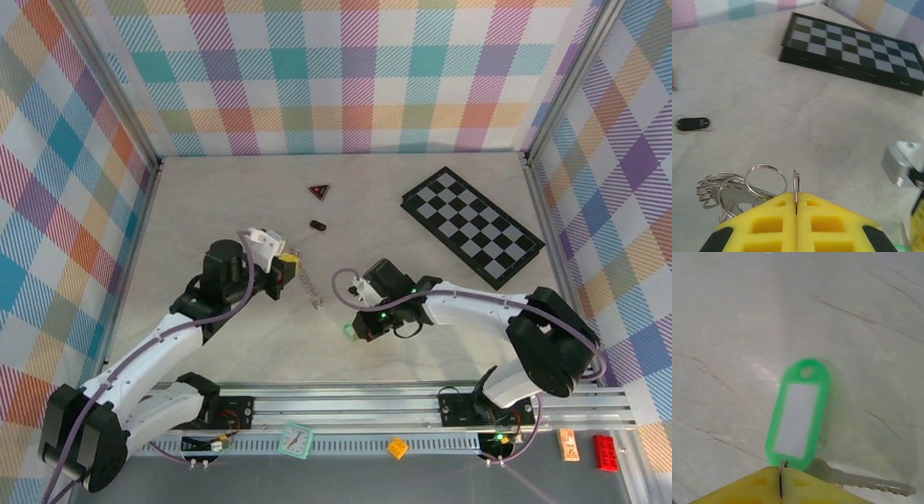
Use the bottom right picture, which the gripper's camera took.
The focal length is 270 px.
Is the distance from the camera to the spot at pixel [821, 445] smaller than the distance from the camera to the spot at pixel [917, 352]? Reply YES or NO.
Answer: NO
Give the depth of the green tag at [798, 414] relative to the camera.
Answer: 113 millimetres
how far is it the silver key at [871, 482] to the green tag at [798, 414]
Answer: 42 millimetres
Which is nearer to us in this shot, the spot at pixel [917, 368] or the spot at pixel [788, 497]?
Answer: the spot at pixel [788, 497]
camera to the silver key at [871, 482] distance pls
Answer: 116 millimetres
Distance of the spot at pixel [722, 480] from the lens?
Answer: 150 millimetres
